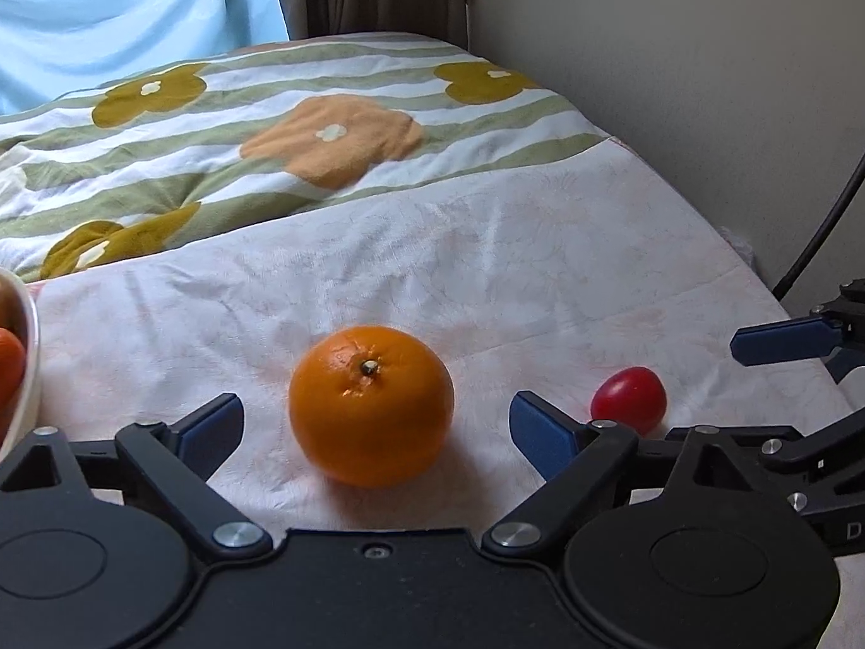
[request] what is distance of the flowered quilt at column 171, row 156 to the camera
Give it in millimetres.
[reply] 699 mm
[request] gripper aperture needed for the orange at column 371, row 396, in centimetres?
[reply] 6 cm
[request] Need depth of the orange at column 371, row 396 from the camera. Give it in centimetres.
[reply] 15 cm
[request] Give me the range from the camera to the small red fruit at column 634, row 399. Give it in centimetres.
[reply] 17 cm
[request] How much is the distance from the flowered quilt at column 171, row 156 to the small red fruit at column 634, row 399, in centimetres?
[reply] 74 cm
